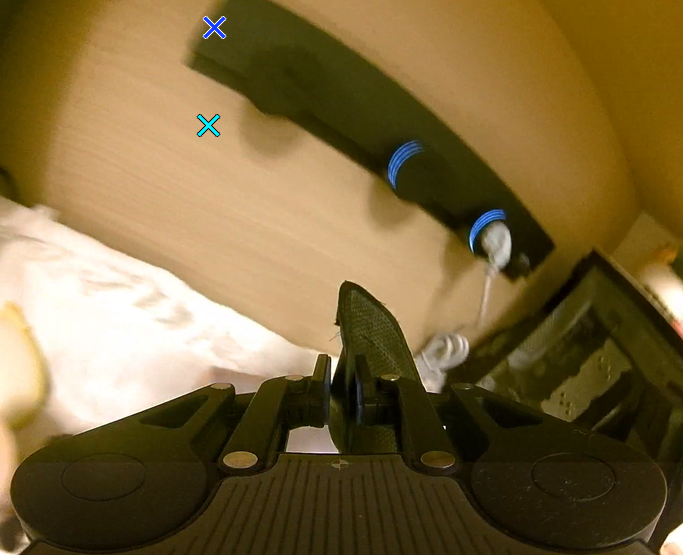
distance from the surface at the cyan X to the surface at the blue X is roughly 91 mm
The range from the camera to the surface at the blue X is 198 mm.
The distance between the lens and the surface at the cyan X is 259 mm.
